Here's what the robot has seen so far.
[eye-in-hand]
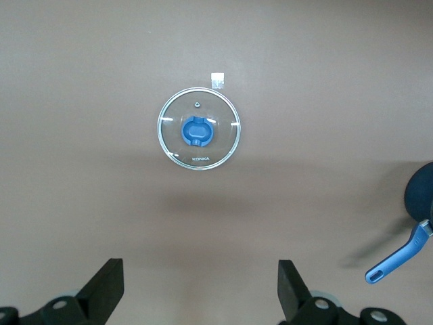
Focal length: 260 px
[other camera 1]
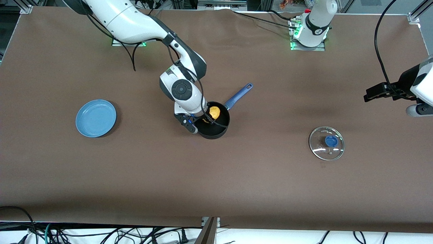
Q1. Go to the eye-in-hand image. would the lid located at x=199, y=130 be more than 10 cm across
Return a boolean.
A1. true

